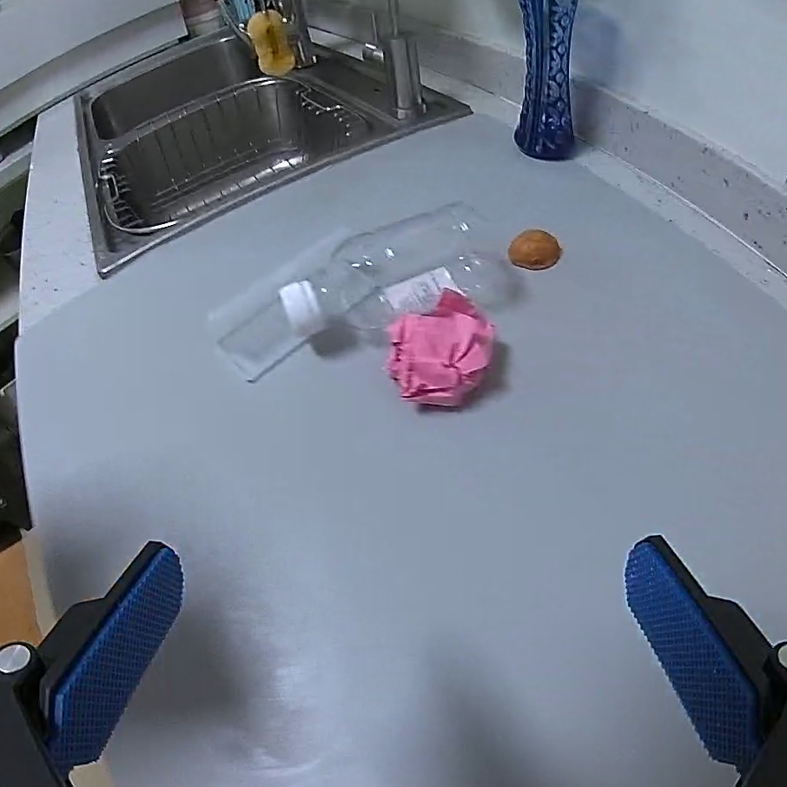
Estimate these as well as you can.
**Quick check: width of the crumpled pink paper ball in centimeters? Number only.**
6.0

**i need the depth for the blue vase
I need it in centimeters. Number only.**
36.1

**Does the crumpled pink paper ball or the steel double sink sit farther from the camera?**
steel double sink

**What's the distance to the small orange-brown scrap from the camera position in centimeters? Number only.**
34.3

